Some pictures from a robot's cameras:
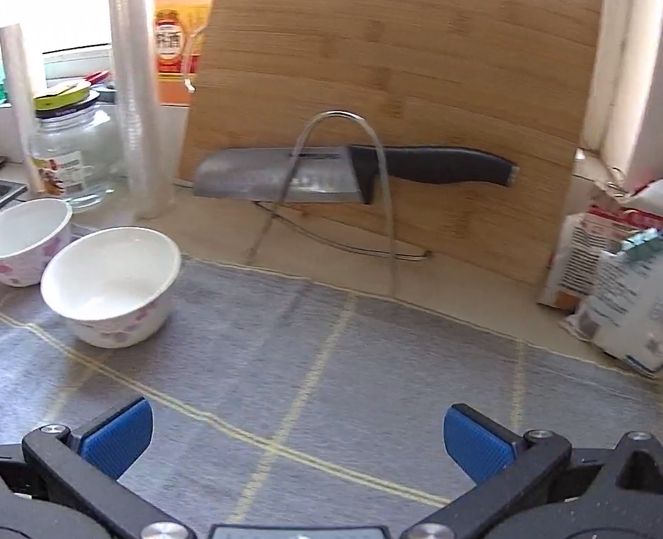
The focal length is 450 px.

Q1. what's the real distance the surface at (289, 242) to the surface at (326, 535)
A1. Roughly 403 mm

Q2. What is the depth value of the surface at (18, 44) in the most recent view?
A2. Roughly 419 mm

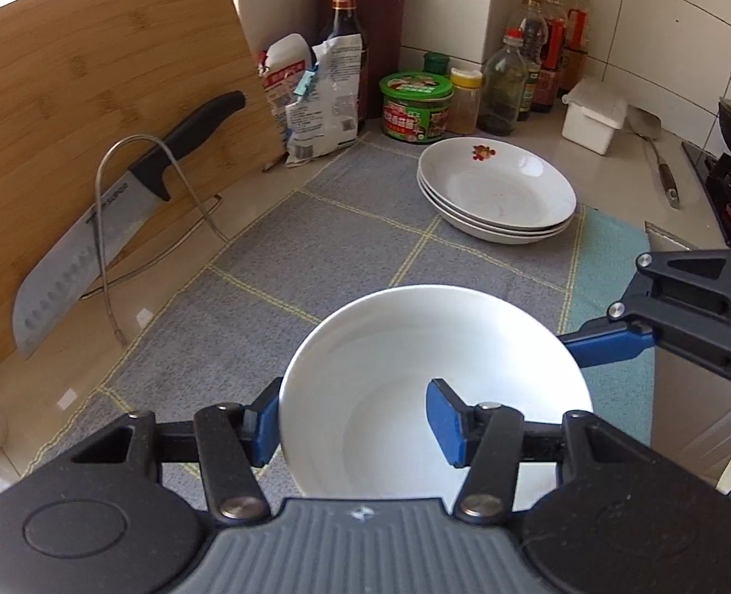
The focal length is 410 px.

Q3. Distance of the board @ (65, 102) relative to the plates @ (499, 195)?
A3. Roughly 443 mm

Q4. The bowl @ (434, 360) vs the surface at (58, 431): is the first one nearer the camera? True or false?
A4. True

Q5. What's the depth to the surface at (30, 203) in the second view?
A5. Roughly 225 mm

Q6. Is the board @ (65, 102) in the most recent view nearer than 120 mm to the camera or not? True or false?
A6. False

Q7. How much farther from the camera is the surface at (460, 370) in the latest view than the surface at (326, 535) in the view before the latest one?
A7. 126 mm

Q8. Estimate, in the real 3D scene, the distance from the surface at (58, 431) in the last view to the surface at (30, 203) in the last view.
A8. Roughly 178 mm

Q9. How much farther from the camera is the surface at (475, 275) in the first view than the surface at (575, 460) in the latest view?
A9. 350 mm

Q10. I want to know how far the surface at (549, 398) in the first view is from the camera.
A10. Roughly 301 mm

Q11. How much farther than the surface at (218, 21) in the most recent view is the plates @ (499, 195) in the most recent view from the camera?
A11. Roughly 122 mm

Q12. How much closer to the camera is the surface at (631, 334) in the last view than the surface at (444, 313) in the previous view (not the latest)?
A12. 235 mm

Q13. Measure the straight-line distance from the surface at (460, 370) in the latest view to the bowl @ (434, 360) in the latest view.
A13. Roughly 12 mm

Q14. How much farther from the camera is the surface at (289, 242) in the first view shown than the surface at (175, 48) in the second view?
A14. 155 mm

